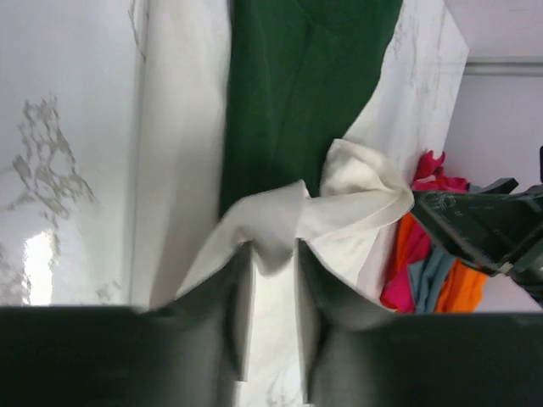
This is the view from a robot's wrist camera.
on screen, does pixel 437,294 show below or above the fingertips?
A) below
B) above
A)
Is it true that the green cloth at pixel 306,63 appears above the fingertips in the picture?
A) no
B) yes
B)
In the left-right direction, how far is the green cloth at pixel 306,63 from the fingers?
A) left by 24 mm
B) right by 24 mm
B)
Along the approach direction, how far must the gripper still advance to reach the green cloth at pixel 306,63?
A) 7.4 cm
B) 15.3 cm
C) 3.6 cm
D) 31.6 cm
B)
